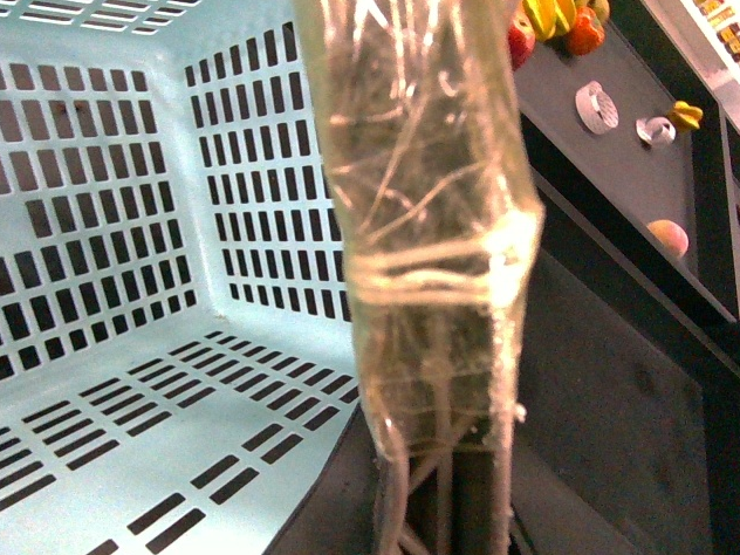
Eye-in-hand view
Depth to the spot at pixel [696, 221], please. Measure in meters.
It's 1.129 meters away.
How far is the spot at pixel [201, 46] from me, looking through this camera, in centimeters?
Roughly 28.4 centimeters.
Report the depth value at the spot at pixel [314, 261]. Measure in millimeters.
Roughly 305 millimeters from the viewpoint.
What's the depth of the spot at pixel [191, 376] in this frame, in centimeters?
29.0 centimeters from the camera.
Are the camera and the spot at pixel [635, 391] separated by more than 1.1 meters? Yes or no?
No.
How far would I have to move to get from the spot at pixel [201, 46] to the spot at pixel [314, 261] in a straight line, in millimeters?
~147 millimeters
